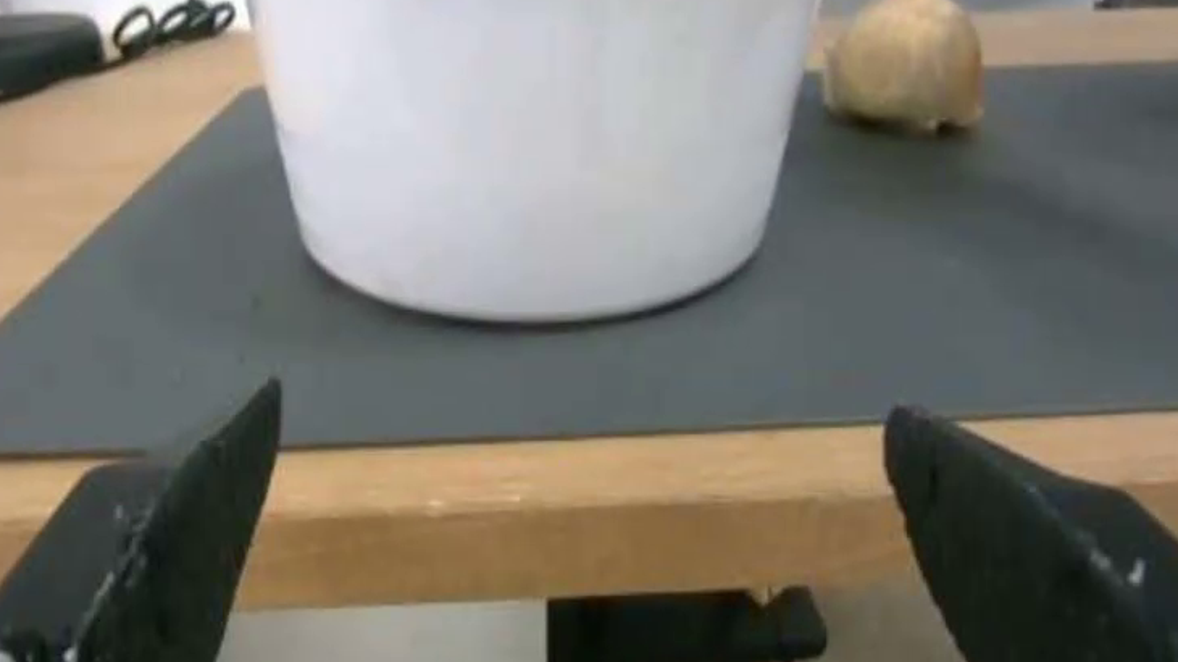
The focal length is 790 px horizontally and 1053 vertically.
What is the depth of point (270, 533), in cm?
19.5
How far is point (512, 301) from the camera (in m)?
0.245
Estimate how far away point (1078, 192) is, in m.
0.351
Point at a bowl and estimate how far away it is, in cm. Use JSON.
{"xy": [528, 105], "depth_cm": 21.4}
